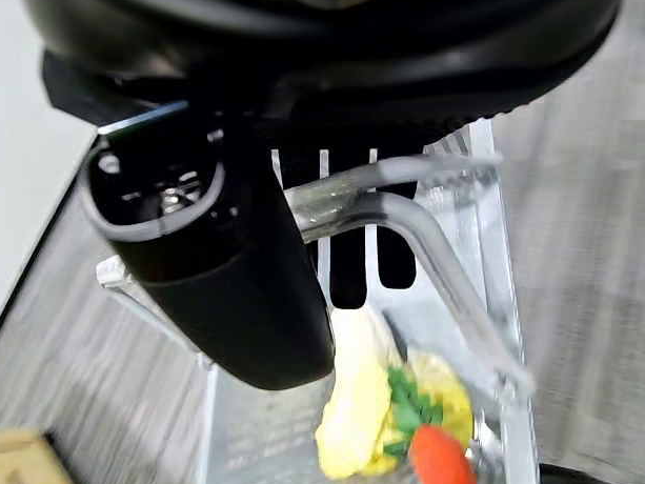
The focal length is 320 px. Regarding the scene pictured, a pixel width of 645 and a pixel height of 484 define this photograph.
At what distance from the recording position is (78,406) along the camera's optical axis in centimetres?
119.0

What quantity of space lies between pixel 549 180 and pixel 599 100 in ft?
0.628

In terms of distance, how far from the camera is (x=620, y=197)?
56.4cm

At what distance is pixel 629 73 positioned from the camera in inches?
24.56

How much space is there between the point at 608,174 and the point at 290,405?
2.249 ft

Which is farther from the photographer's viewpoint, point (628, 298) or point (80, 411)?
point (80, 411)

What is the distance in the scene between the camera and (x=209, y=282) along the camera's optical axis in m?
0.058

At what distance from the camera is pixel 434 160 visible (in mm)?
94

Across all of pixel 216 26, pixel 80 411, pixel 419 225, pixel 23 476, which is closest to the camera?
pixel 216 26

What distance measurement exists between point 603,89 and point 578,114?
66 millimetres

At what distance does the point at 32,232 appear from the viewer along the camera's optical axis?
164.3 cm

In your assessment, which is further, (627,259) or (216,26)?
(627,259)

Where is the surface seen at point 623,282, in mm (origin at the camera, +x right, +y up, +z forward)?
(499, -67, 520)

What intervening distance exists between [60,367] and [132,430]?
63.7 centimetres

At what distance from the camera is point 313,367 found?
3.50 inches

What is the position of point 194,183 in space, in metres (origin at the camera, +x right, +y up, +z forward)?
(-0.022, 0.010, 0.055)

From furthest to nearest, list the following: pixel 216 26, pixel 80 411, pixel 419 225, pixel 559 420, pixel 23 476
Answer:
pixel 80 411, pixel 23 476, pixel 559 420, pixel 419 225, pixel 216 26

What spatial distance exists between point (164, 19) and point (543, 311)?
685 millimetres

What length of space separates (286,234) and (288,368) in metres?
0.040

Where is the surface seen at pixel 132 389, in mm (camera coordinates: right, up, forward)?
(-642, -499, 1068)

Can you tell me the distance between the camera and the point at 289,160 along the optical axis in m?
0.091

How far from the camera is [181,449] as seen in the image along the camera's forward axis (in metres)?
0.873

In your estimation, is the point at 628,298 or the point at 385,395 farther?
the point at 628,298
